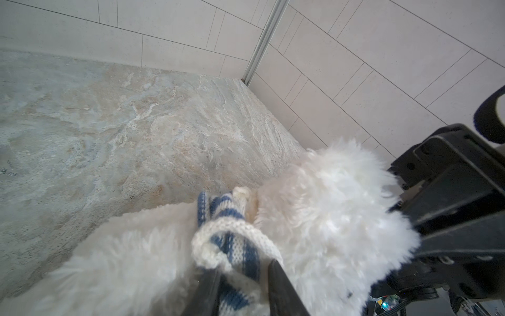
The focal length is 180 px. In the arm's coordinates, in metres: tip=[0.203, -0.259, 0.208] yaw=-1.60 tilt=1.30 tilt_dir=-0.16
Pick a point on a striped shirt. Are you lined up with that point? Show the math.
Striped shirt: at (229, 246)
Going straight down, the gripper lands at: (242, 270)
Gap right in the image ≈ -0.013 m
Gap up in the image ≈ 0.004 m
Image right, in the arm's axes = (cos(yaw), sin(yaw)) = (cos(-1.60), sin(-1.60)) = (-0.029, -1.000)
Image up, in the arm's axes = (-sin(yaw), cos(yaw)) = (1.000, -0.029)
Move = gap right × image right + gap up × image up = -0.013 × (-0.029, -1.000) + 0.004 × (1.000, -0.029) = (0.004, 0.013) m
New position = tip + move = (0.203, -0.259) + (0.004, 0.013) = (0.207, -0.246) m
Length of the move = √(0.004² + 0.013²) = 0.014 m
Lined up (within 0.02 m)? 0.014 < 0.02, so yes
